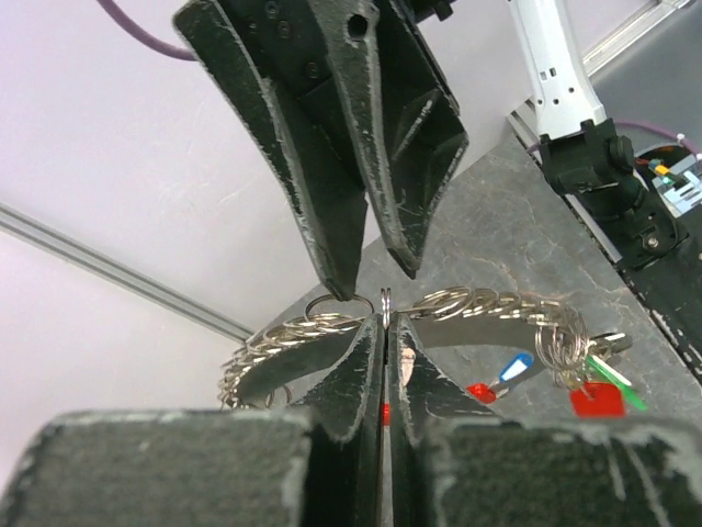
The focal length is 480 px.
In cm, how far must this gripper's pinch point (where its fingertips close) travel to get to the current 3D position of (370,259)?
74.8

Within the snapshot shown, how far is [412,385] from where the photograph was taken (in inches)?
3.54

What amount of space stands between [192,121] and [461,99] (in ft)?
1.427

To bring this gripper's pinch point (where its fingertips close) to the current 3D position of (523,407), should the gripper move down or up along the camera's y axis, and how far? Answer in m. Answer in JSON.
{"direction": "down", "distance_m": 0.148}

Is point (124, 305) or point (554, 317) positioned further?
point (124, 305)

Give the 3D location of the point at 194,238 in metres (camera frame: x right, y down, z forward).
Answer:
(-0.293, -0.047, 0.925)

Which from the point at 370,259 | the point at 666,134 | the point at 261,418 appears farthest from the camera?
the point at 370,259

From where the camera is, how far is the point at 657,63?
0.640 m

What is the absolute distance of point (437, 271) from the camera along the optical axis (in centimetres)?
75.2

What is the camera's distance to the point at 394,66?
180 mm

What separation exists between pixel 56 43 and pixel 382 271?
1.908 ft

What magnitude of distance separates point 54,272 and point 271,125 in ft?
2.769

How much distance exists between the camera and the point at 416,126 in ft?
0.569

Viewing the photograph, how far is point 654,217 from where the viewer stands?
1.694 ft

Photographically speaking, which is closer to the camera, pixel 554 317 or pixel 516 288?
pixel 554 317

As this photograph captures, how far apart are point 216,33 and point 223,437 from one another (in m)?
0.176

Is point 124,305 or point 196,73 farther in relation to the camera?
point 124,305

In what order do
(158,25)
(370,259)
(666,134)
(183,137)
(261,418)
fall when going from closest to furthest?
(261,418) < (666,134) < (158,25) < (183,137) < (370,259)

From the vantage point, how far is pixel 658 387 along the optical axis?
0.441 m

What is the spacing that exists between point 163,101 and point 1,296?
392 millimetres

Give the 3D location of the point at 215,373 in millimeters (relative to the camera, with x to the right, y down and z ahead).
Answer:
(-272, 224, 988)

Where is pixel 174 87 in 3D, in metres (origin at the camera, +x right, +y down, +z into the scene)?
(-0.262, -0.264, 0.735)

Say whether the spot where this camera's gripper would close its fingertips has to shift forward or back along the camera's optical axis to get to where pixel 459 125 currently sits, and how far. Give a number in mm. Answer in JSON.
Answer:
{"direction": "forward", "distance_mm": 42}

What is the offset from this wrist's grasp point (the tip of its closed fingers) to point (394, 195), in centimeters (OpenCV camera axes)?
(0.2, -4.1, 0.3)

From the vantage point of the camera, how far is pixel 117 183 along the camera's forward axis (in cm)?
83.2

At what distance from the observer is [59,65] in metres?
0.702

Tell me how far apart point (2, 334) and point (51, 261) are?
16.4 cm
